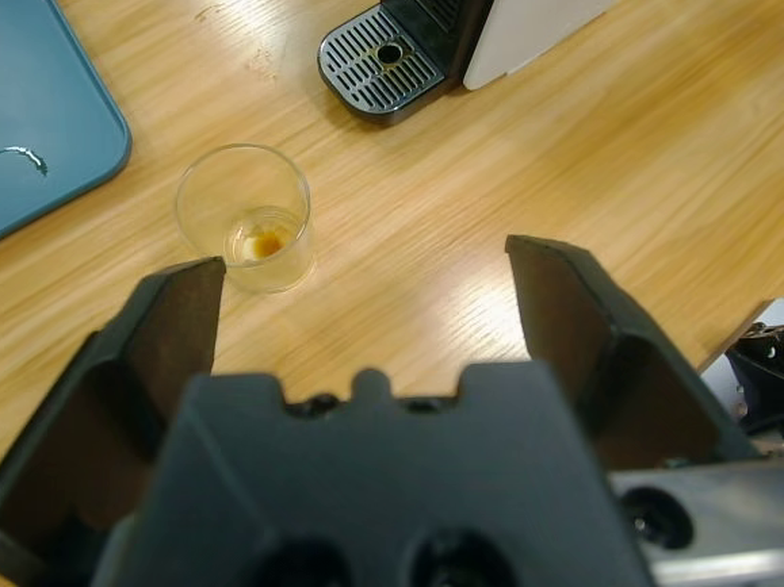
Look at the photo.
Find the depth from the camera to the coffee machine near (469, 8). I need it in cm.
24.7 centimeters
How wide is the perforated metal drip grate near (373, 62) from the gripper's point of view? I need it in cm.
8.1 centimeters
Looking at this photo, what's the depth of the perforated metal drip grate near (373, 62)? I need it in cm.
30.5 centimeters
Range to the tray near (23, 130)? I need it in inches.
11.9 inches
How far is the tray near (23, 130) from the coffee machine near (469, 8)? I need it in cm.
33.2 centimeters
